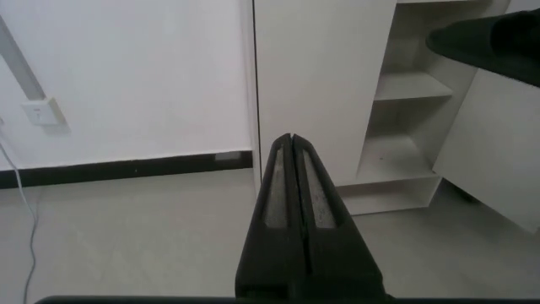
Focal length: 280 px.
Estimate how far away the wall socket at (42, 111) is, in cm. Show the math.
Real span ≈ 6.7 cm
Opposite edges: (41, 101), (45, 125)
Span in pixels = √((45 - 41)² + (125 - 101)²) = 24 px
Distance from the camera = focal length × real span / span in pixels = 280 × 6.7 / 24 = 78.2 cm
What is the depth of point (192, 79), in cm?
74.8
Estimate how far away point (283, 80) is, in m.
0.510
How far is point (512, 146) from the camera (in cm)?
54.4
